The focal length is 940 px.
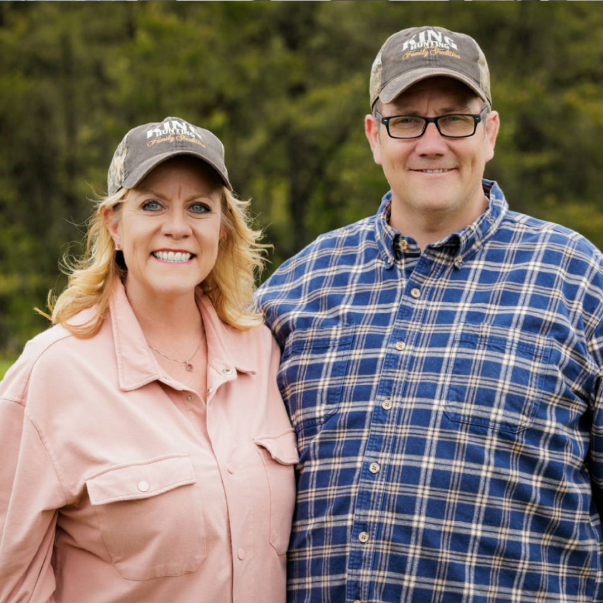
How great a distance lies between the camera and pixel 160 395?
292 cm

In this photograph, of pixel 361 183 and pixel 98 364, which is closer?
pixel 98 364

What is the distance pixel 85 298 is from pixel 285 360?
0.75 meters

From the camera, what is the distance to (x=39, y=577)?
2.76 m

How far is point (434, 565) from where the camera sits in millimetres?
2854

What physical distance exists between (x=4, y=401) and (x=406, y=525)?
1271 millimetres

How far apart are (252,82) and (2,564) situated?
19.6m

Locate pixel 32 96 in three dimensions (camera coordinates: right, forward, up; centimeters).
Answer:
(-602, 2097, 458)

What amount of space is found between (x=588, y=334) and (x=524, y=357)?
22 cm

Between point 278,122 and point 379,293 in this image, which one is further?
point 278,122

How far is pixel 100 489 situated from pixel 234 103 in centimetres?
1964

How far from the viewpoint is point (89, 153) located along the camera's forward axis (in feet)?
69.4

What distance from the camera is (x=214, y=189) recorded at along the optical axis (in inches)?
122

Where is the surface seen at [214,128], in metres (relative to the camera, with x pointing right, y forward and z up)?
(-1.92, 20.73, 3.82)

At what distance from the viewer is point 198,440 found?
289 centimetres

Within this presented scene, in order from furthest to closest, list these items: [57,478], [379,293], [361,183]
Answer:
1. [361,183]
2. [379,293]
3. [57,478]

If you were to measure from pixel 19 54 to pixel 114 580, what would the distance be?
20.5 meters

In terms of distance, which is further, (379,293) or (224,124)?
(224,124)

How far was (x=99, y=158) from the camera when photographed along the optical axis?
833 inches

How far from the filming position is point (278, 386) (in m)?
3.34

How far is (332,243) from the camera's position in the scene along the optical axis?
3.54 meters

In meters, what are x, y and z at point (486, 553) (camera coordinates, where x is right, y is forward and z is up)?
(0.56, 2.84, -0.76)

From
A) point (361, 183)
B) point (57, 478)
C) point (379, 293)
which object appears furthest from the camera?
point (361, 183)
